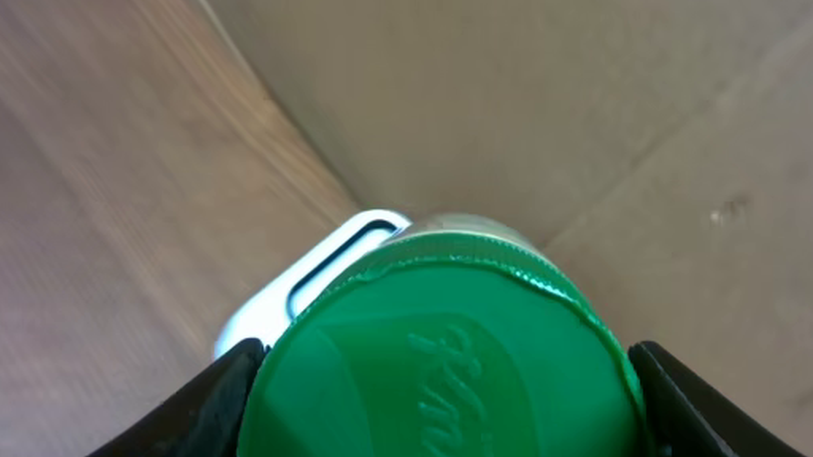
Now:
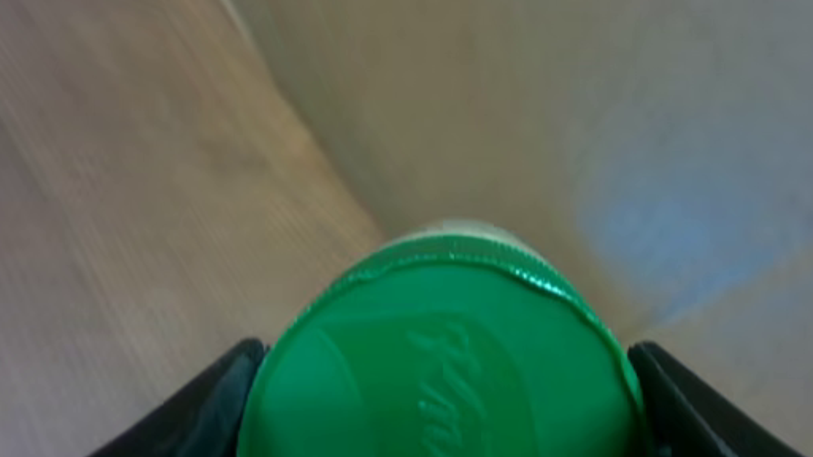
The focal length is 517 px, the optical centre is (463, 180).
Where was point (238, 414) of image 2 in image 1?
on the gripper
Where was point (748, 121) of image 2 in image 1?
[595, 85]
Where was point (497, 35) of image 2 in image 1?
[415, 18]
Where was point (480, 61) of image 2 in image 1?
[405, 39]
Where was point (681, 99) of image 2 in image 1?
[550, 69]
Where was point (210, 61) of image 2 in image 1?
[182, 48]
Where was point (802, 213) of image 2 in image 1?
[636, 153]
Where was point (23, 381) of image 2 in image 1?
[72, 317]
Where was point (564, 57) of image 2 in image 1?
[466, 37]
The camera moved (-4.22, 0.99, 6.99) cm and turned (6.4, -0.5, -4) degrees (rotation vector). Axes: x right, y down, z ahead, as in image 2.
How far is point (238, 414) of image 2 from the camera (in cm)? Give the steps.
Match in image 1: it moves with the camera, so can't triangulate
Depth by eye ≈ 7.8 cm
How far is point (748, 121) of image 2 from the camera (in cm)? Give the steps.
Match in image 1: (595, 85)
Lens distortion: small
Without the rotation = (595, 85) rotated by (-6.4, 0.5, 4) degrees = (602, 153)
Parallax in x = 602 - 748 = -146 px
Pixels from centre = 602 - 463 = 139 px
Depth = (focal length × move right - pixels from centre × move ahead) / parallax = (517 × (-4.22) - 139 × 6.99) / (-146) = (-2181.74 - 971.61) / (-146) = -3153.35 / (-146) = 21.6 cm
